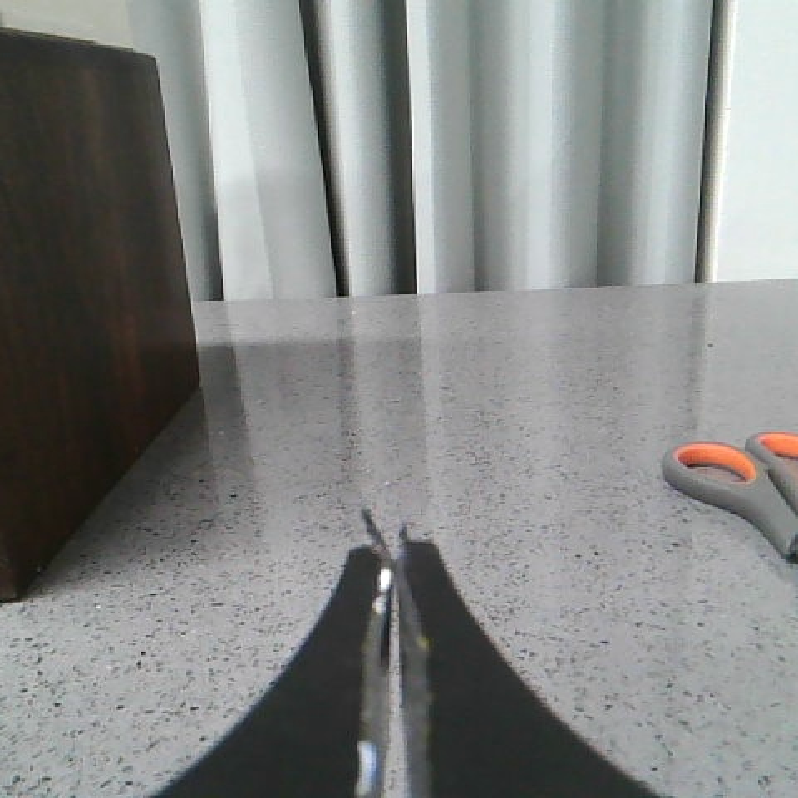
remaining TCP advance to the scissors = 17.1 cm
side offset from the jaws to the scissors = right 15.5 cm
